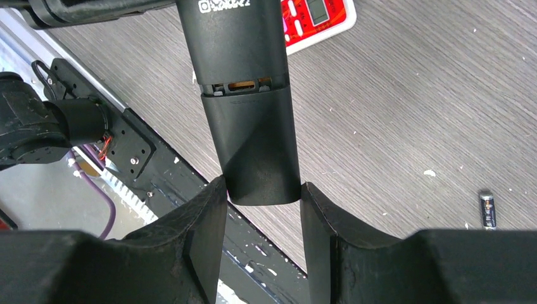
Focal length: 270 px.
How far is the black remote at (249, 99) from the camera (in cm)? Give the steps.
Real span ~ 3.8 cm
Edge pixels: (203, 105), (291, 94)
Span in pixels = sqrt((291 - 203)**2 + (105 - 94)**2) = 89 px
Distance = focal length * real span / span in pixels = 270 * 3.8 / 89 = 11.5 cm
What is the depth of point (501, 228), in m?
0.261
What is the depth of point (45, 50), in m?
0.396
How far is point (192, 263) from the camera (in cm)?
7.8
